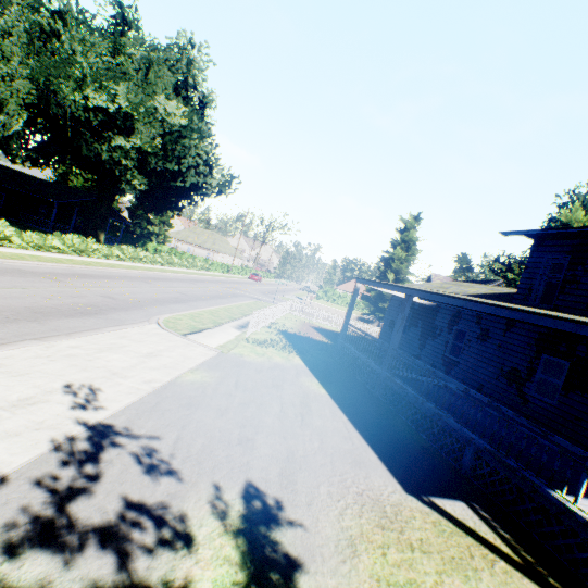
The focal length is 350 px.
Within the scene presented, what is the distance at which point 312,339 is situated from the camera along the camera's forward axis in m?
21.6

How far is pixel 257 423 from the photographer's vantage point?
817 cm

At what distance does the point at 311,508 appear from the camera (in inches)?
225

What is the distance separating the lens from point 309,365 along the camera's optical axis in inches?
593

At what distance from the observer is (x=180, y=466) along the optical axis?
5803mm

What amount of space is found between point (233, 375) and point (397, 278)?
39.0 m

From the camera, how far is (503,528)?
22.2 ft

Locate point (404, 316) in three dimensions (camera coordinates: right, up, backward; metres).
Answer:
(4.31, -0.90, -13.33)

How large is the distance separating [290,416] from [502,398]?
9.77m

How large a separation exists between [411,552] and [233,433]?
3.88m

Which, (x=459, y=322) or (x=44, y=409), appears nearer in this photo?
(x=44, y=409)

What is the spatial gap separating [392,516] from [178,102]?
41.7m

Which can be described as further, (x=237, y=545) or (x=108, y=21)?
(x=108, y=21)

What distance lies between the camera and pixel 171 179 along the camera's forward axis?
3454 centimetres

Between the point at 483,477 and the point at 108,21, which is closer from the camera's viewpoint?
the point at 483,477

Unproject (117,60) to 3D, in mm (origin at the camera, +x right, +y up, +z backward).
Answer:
(-15749, 20929, -31762)

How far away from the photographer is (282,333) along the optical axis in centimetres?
2084

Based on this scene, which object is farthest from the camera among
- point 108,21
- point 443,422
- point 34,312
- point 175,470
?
point 108,21

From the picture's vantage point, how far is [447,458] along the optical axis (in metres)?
9.38

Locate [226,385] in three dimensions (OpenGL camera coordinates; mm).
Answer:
(-1909, -2616, -9979)

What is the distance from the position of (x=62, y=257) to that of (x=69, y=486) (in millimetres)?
23577

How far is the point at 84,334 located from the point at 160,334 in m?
2.71

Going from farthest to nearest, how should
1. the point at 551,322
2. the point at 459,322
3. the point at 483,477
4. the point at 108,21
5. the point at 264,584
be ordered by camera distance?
the point at 108,21 → the point at 459,322 → the point at 483,477 → the point at 551,322 → the point at 264,584
